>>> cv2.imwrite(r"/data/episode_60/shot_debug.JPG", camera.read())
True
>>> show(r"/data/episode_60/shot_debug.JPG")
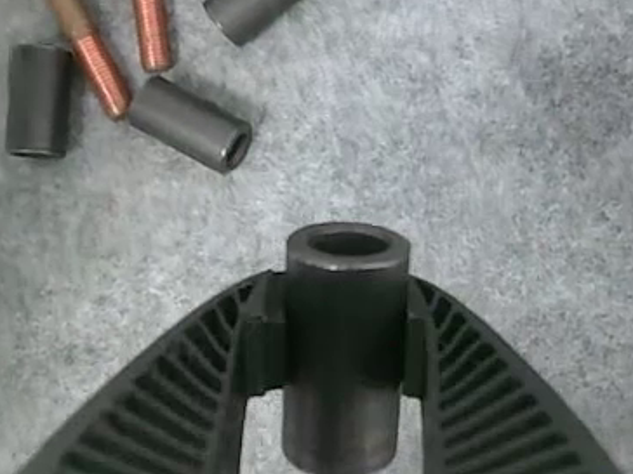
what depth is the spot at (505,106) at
23.2 centimetres

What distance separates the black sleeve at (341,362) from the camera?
12.5 centimetres

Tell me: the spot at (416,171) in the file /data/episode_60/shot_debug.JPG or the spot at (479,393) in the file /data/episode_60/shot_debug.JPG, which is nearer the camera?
The spot at (479,393) in the file /data/episode_60/shot_debug.JPG

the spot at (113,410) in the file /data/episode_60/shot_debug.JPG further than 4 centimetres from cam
Yes

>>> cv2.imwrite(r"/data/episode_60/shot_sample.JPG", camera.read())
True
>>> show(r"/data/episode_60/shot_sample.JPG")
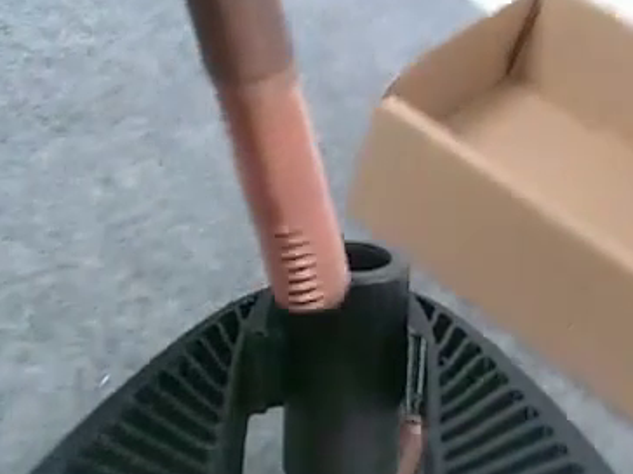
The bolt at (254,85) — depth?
10.3 centimetres

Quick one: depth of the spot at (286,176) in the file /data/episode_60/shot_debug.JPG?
24.4 centimetres

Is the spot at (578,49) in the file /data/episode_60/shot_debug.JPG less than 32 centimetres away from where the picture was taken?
Yes

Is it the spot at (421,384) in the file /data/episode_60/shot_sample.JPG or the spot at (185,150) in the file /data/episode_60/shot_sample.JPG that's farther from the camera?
The spot at (185,150) in the file /data/episode_60/shot_sample.JPG

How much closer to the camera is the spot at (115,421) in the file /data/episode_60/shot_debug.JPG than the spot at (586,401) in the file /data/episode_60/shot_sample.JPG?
23.0 centimetres

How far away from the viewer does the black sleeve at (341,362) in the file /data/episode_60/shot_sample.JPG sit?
12.2 centimetres

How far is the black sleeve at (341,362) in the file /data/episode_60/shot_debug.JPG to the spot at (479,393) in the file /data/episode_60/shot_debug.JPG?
2.8 centimetres

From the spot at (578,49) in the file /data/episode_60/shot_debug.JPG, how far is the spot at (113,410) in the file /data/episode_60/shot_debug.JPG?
18.1 centimetres

